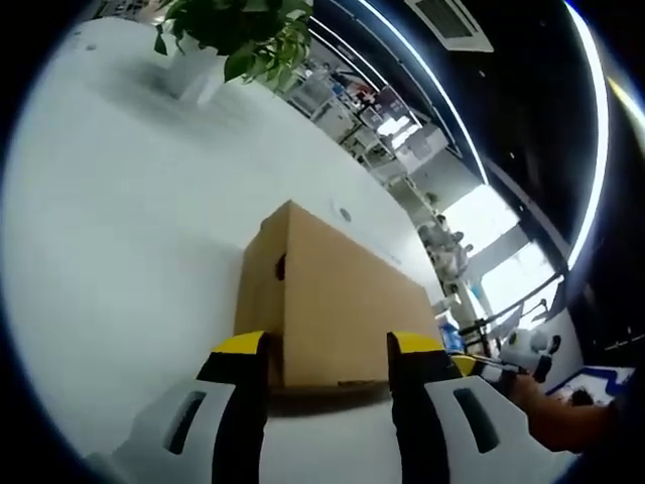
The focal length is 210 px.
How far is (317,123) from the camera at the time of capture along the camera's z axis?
2.708 metres

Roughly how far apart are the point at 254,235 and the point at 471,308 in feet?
7.754

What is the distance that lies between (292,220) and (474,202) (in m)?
5.985

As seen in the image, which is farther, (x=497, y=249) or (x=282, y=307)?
(x=497, y=249)

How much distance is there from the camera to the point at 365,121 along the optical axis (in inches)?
118.73

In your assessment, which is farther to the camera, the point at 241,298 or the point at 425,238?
the point at 425,238

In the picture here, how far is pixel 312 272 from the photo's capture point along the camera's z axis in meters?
0.152

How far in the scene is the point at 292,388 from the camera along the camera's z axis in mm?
95

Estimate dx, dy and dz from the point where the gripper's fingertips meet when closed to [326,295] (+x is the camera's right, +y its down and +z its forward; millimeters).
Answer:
(0, -11, 24)

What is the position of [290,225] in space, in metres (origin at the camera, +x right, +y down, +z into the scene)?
(-0.031, -0.012, 0.165)

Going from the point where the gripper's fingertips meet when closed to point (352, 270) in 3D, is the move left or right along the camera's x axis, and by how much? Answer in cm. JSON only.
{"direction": "right", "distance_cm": 2.2}

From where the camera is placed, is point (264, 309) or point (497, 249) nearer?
point (264, 309)

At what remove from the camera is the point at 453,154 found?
5.549 metres

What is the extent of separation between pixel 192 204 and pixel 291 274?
0.169 meters

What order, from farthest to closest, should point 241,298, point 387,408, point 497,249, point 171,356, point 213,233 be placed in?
point 497,249 → point 387,408 → point 213,233 → point 241,298 → point 171,356

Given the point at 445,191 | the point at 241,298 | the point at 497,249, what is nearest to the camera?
the point at 241,298

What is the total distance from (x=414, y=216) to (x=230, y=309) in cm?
447.1

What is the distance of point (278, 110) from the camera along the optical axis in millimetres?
641

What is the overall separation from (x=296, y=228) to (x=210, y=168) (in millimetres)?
200

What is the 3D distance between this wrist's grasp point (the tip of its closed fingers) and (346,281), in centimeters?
5.3

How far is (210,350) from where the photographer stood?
14.5cm

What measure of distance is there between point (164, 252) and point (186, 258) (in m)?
0.025

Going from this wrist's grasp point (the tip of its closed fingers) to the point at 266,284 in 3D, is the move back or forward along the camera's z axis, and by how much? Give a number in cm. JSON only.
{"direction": "forward", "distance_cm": 2.4}

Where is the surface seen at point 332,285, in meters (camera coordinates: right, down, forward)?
(0.001, 0.034, 0.158)

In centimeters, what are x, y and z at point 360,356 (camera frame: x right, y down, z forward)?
(2.2, 8.5, 13.9)

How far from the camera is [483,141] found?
342.0 centimetres

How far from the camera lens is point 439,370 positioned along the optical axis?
66 millimetres
